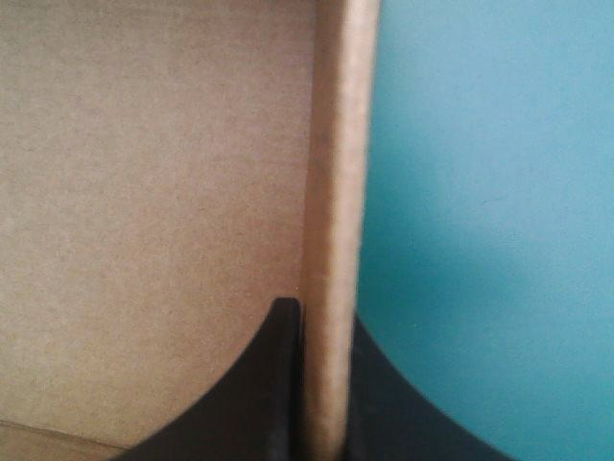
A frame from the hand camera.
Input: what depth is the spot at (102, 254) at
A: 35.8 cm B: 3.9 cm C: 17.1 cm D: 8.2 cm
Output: C
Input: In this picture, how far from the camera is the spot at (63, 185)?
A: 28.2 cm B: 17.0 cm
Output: B
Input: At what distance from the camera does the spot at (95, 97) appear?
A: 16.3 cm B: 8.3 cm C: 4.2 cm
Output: A
